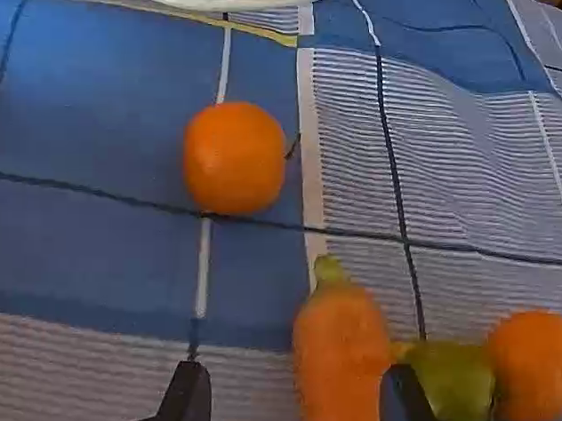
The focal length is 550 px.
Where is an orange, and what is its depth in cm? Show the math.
Pixel: (235, 149)
Opposite edges: (234, 102), (234, 214)
Apparent size = 214 - 102 = 112 px
Actual size ≈ 3.7 cm
Distance = focal length · actual size / apparent size = 550 · 3.7 / 112 = 18.2 cm
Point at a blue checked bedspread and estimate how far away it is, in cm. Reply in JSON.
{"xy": [492, 157], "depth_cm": 24.9}
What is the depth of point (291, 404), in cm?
15.8
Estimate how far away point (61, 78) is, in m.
0.20
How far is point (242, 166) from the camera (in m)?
0.17
